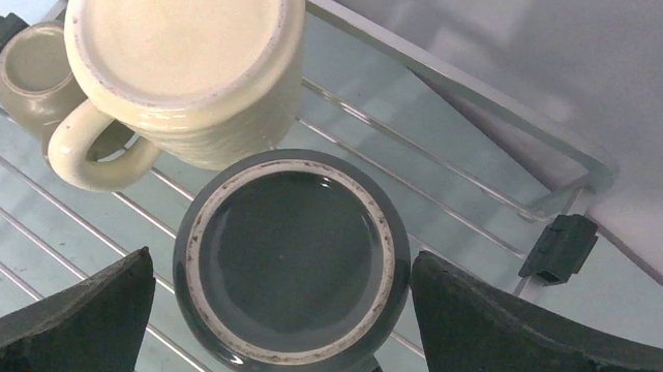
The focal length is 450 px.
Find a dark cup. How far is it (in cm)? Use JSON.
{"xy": [293, 254], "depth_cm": 13.9}
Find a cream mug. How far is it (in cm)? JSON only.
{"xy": [183, 34], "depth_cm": 17.8}
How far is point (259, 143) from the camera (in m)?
0.22
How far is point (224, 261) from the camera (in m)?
0.14
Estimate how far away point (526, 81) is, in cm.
23.8
